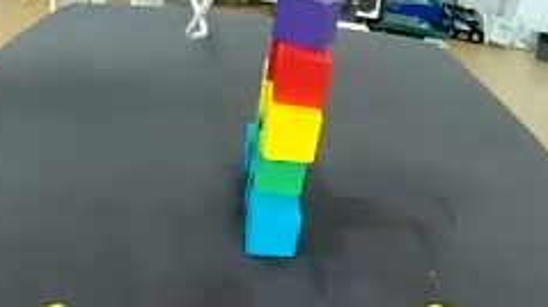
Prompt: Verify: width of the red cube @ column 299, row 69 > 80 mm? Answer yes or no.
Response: No.

